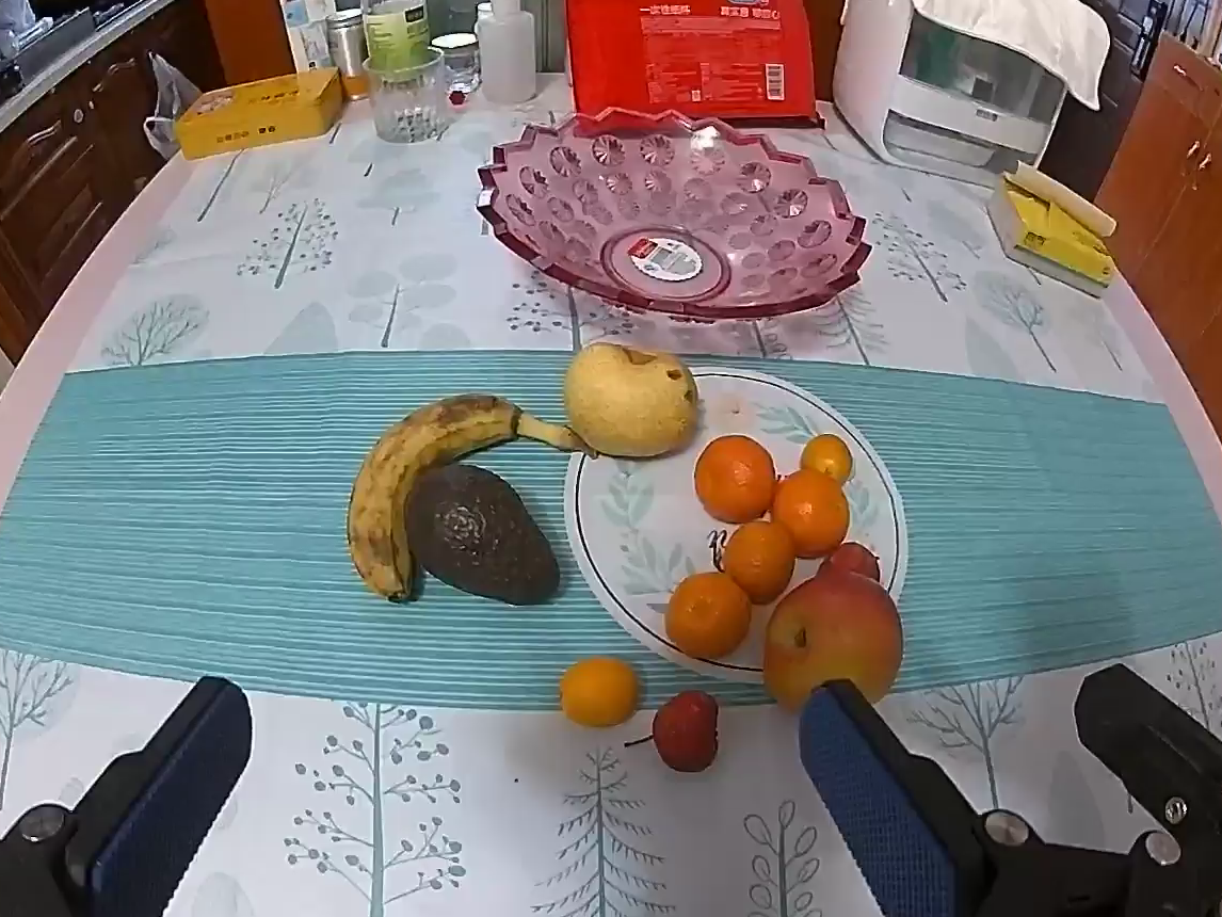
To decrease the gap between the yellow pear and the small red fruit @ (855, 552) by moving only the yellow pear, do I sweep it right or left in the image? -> right
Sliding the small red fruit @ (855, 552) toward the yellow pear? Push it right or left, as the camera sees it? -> left
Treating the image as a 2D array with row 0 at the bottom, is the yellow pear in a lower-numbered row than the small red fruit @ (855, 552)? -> no
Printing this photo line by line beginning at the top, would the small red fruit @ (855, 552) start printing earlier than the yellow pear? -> no
